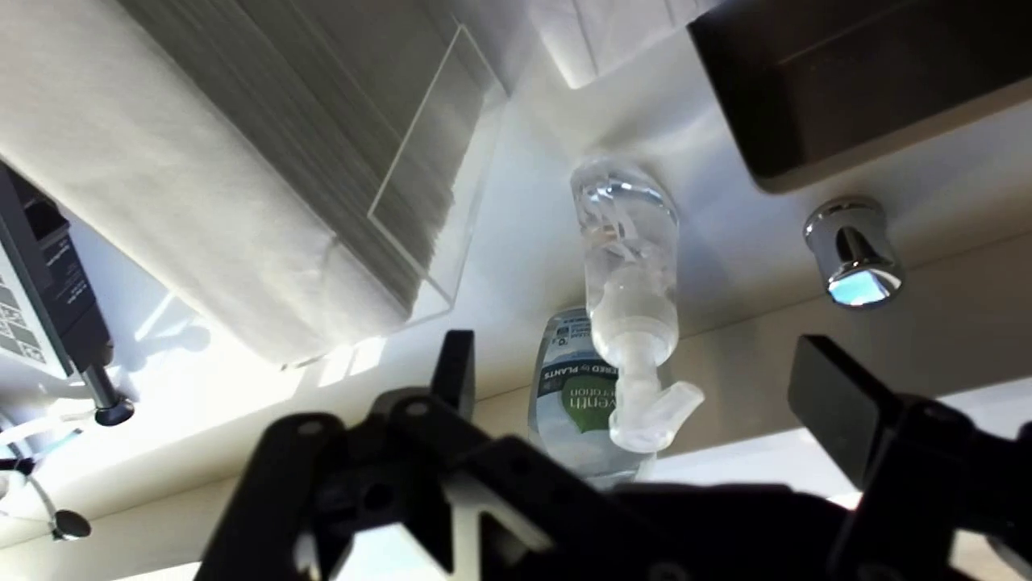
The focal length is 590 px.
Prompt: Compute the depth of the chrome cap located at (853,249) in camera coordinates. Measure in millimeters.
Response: 343mm

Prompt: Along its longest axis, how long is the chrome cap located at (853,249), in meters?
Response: 0.069m

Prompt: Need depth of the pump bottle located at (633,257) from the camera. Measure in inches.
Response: 12.4in

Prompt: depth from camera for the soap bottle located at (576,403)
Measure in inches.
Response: 15.2in

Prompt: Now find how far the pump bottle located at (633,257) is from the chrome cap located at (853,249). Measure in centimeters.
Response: 13.5cm

